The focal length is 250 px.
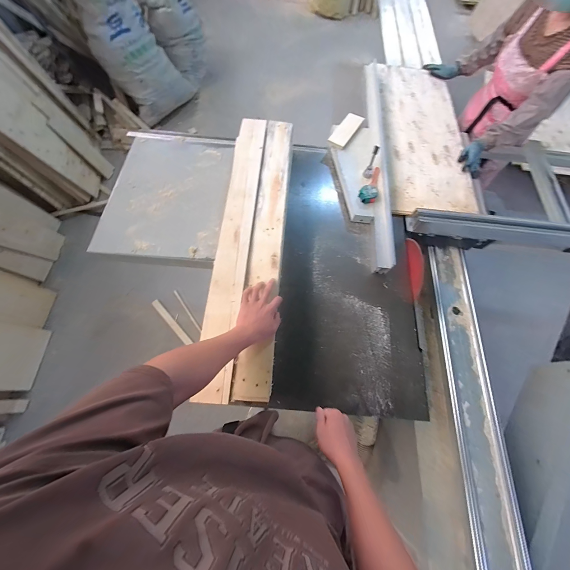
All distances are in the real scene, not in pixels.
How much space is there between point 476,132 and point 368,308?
1.118 m

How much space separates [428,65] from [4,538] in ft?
6.085

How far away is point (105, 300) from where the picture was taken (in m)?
1.157

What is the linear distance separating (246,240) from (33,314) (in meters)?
0.975

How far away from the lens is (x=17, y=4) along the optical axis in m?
0.911

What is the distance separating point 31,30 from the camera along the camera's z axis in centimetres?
96.9

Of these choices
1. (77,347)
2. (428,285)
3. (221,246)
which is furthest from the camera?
(77,347)

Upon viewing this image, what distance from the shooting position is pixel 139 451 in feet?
0.755

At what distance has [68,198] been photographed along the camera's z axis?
1.070 meters

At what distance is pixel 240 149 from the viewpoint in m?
0.835

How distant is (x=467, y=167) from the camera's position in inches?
40.72

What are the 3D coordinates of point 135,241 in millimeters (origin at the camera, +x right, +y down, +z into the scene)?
(-446, -129, 751)

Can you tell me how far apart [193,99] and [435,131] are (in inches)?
60.53

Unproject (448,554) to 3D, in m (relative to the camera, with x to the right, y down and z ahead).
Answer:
(0.460, 0.758, 0.710)

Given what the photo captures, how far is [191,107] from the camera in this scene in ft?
5.675

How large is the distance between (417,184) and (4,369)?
179.3 cm

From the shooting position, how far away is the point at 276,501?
0.314 meters

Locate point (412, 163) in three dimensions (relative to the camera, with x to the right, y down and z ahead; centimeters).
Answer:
(52.1, -49.9, 103.5)

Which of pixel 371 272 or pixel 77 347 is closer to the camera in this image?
pixel 371 272

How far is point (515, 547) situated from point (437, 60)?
6.387ft

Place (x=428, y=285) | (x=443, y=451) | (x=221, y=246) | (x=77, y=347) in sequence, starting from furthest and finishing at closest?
(x=77, y=347), (x=428, y=285), (x=443, y=451), (x=221, y=246)

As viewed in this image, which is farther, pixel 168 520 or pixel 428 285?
pixel 428 285
